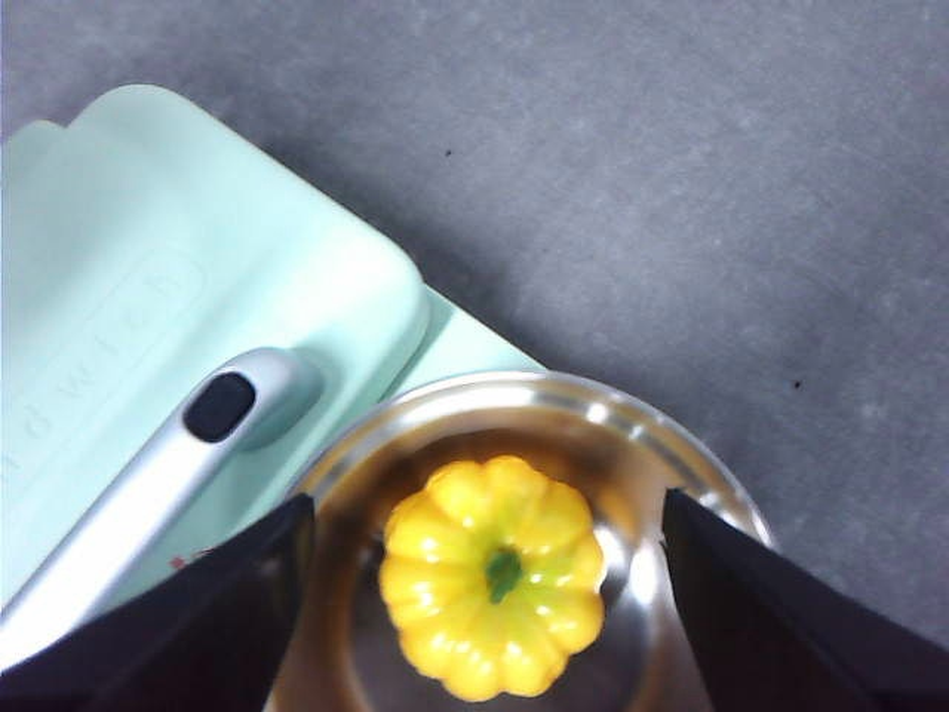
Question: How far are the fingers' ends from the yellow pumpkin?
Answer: 10.2 centimeters

